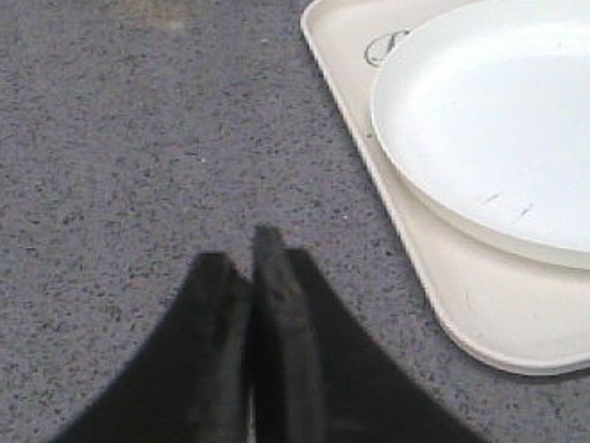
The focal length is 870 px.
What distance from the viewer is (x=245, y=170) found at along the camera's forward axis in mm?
413

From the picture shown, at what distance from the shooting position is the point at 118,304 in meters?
0.361

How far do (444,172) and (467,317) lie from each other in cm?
7.8

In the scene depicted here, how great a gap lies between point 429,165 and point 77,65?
0.214m

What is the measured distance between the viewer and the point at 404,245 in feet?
1.174

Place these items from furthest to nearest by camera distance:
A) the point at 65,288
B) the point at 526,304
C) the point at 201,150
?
1. the point at 201,150
2. the point at 65,288
3. the point at 526,304

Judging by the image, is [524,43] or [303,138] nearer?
[303,138]

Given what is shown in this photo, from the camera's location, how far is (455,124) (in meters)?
0.421

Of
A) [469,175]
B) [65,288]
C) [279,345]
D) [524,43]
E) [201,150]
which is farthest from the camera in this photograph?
[524,43]

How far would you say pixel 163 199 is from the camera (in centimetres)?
40.3

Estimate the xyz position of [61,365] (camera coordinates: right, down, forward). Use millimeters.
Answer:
(-89, 55, 342)

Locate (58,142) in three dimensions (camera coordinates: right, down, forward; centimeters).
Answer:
(-12.0, -4.0, 43.9)

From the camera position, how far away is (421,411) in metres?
0.082

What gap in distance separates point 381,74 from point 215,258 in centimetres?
32.9

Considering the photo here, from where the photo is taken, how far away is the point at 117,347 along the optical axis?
0.347m

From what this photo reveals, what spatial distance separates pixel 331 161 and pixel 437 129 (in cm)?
5.3

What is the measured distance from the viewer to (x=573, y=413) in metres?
0.315

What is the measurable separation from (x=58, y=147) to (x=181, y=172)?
0.070m

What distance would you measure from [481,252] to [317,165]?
0.089 m

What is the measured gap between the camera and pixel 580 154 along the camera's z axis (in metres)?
0.400

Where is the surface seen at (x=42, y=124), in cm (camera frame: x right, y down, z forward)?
(-13.2, -5.0, 45.1)

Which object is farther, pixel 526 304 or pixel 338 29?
pixel 338 29

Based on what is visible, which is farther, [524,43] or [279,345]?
[524,43]
